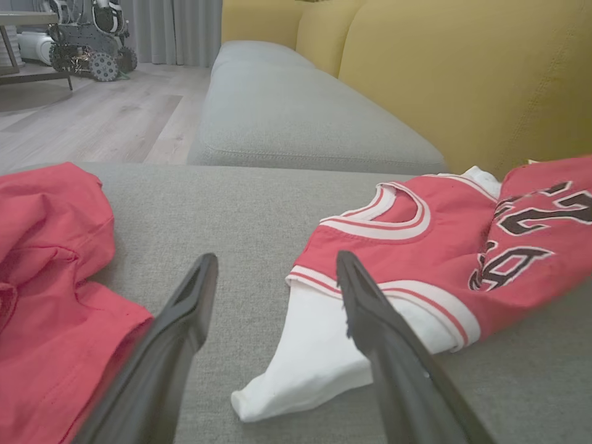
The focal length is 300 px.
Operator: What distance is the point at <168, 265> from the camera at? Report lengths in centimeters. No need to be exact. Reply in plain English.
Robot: Maybe 23 centimeters.
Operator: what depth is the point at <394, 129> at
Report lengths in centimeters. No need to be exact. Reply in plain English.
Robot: Approximately 73 centimeters.
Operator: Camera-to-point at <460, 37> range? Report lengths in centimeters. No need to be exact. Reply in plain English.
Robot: Somewhere near 73 centimeters.
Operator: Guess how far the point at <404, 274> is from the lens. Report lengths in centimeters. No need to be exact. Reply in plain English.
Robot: I'd estimate 23 centimeters.
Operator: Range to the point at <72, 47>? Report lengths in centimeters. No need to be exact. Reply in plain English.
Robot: Maybe 224 centimeters.
